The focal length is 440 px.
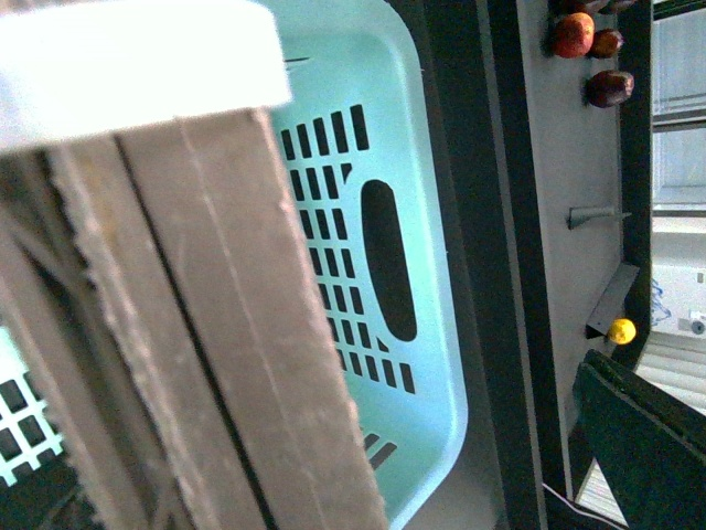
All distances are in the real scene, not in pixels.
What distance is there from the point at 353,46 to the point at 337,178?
8.8 cm

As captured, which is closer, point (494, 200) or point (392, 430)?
point (392, 430)

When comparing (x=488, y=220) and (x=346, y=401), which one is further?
(x=488, y=220)

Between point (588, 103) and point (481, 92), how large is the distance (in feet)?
2.05

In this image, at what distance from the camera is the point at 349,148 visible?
10.92 inches

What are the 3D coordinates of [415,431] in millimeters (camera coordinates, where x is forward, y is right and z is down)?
(327, 47, 120)

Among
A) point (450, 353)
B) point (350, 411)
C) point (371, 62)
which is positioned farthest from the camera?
point (450, 353)

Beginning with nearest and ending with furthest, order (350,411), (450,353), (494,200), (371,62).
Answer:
(350,411)
(371,62)
(450,353)
(494,200)

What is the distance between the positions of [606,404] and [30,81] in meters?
0.11

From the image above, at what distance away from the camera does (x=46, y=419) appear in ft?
0.93

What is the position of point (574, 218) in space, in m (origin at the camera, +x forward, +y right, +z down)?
(0.970, 0.491, -0.115)

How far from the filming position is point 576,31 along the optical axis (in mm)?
775

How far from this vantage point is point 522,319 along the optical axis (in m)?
0.66

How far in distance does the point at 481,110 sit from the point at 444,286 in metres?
0.36

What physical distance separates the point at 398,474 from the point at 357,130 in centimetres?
23.4

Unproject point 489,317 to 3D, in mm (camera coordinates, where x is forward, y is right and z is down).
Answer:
(677, 210, 73)

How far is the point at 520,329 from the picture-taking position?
660 mm

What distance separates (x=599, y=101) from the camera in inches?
37.87

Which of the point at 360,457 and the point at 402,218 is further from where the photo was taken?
the point at 402,218

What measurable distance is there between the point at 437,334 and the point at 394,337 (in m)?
0.04

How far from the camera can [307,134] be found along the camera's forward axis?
0.961ft

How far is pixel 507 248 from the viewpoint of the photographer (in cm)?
61.2

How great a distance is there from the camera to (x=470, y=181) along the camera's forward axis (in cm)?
60.2
